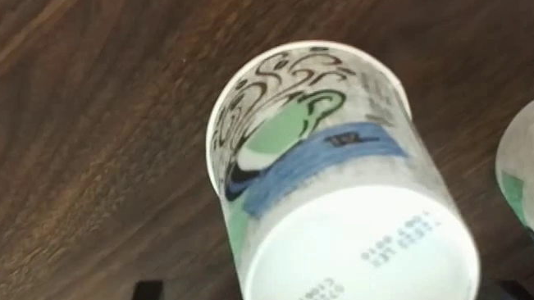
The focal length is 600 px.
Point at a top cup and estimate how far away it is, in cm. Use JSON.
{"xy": [352, 243], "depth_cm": 15.2}
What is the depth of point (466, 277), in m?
0.153
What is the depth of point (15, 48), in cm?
24.5
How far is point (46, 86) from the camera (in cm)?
25.2
